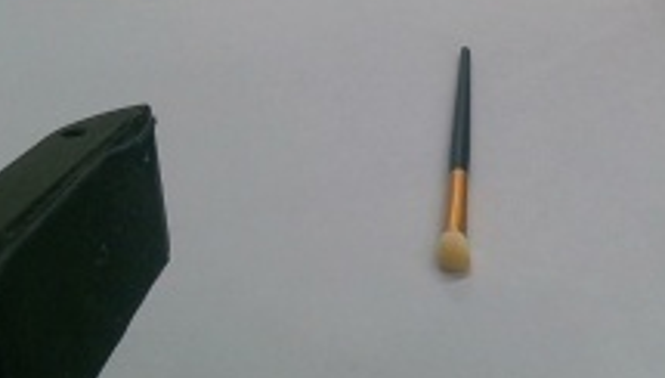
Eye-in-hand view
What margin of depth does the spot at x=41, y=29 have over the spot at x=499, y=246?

By about 10.1 cm.

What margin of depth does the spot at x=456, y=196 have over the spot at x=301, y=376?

By about 4.9 cm.

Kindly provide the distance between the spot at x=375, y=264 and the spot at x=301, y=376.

About 4.7 cm, straight-line.

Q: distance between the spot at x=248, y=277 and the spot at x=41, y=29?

It comes to 19.1 cm.

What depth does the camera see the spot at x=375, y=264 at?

Approximately 22.4 cm.

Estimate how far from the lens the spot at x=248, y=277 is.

The depth is 21.9 cm.

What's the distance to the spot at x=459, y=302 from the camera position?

Around 21.3 cm.

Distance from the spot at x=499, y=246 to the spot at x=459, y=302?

I get 3.1 cm.

